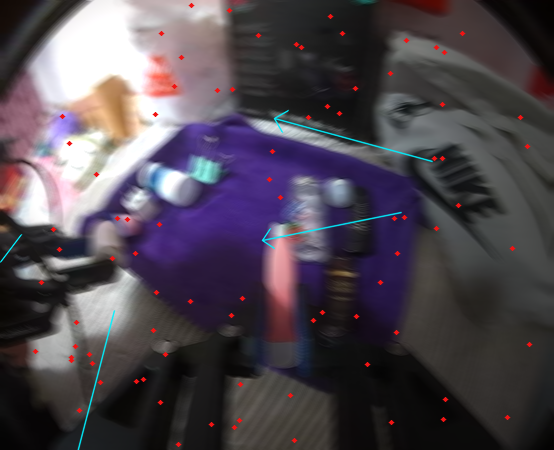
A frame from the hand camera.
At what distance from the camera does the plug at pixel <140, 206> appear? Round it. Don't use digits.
Eight inches
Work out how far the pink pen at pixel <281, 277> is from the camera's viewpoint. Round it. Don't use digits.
Five inches
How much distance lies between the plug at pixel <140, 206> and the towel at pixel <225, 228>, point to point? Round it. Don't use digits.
Four inches
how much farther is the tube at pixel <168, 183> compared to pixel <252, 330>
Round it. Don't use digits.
Five inches
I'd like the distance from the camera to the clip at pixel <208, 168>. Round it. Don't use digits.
Nine inches
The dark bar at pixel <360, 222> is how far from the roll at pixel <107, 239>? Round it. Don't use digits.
Eight inches
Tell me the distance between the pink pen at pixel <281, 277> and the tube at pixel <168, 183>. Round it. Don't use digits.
Seven inches
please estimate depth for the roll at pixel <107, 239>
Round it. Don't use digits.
Four inches
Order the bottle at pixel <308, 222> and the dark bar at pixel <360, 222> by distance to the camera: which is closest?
The bottle
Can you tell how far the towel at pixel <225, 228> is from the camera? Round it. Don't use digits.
Eight inches
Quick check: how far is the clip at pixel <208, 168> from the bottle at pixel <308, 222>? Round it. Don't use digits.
Six inches
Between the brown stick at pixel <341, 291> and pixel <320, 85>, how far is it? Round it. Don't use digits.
Ten inches
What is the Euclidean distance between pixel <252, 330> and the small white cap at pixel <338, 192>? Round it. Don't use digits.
Six inches
